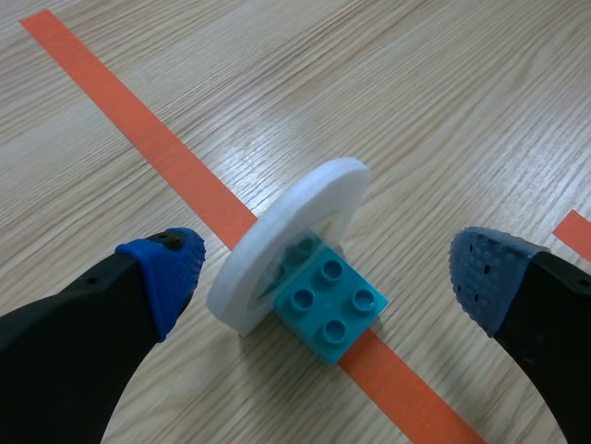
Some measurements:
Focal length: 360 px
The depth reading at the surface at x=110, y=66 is 21.8 cm.
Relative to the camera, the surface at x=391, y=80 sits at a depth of 21.4 cm.
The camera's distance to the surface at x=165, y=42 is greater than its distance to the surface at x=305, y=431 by 9.1 cm.
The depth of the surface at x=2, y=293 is 15.8 cm.
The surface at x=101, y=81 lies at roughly 21.2 cm from the camera.
